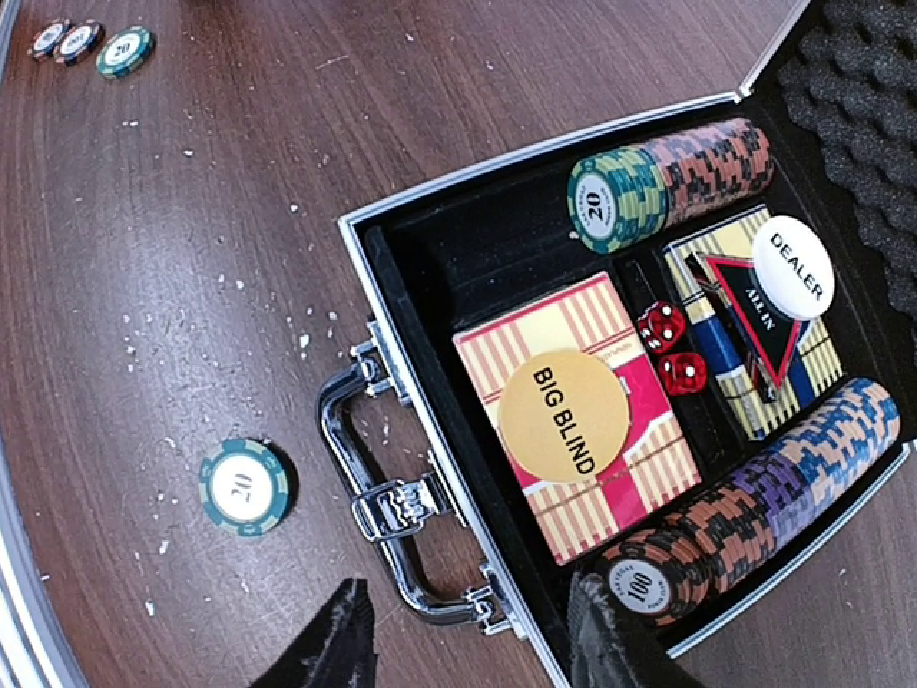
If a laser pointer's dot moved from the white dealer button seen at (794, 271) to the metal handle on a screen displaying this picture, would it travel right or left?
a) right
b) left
b)
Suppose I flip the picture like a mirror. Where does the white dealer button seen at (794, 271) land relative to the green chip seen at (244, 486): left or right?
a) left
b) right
a)
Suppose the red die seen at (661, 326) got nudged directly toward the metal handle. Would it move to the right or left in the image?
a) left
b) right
a)
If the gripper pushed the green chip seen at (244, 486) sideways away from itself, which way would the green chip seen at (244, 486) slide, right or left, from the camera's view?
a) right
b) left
b)
